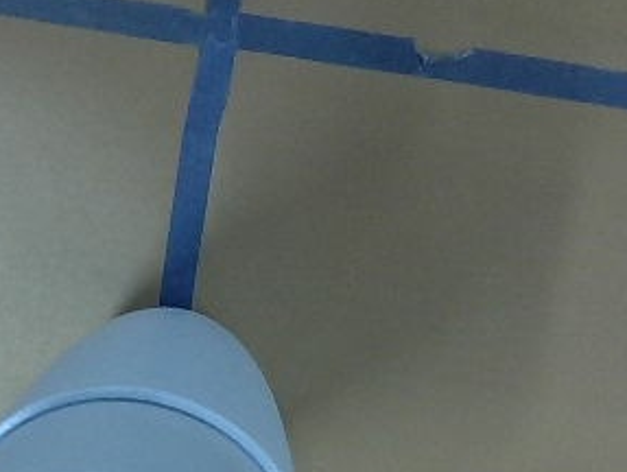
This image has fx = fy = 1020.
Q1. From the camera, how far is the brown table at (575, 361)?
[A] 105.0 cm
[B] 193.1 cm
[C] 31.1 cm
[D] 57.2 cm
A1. [C]

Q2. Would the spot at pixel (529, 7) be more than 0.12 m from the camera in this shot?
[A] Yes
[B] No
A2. [A]

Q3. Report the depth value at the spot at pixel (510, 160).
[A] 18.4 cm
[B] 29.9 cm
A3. [B]

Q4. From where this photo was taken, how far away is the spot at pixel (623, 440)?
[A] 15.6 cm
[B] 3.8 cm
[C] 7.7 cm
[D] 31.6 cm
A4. [D]

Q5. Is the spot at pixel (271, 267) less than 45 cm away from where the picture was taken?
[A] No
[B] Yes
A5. [B]

